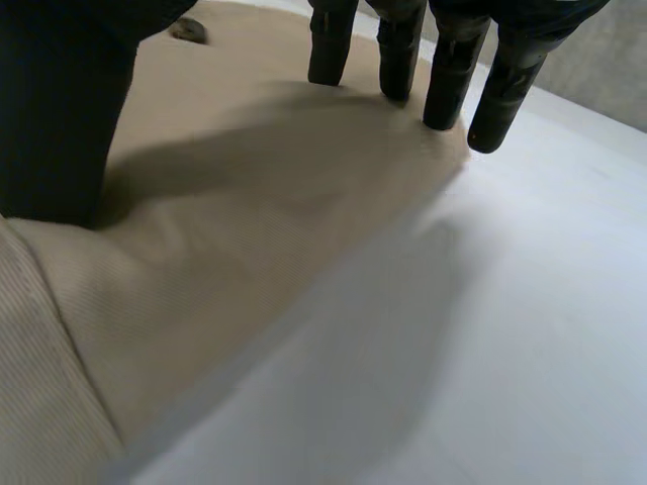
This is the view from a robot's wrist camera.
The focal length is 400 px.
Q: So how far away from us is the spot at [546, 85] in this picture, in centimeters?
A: That's 53.2 centimeters.
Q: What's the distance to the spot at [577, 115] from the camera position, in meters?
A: Looks like 0.474 meters.
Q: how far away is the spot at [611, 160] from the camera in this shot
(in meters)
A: Approximately 0.386 meters.
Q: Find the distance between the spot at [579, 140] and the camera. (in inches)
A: Maybe 16.3 inches.
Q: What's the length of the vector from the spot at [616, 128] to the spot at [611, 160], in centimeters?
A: Approximately 11.3 centimeters.
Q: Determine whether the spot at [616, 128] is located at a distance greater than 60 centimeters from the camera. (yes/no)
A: No.
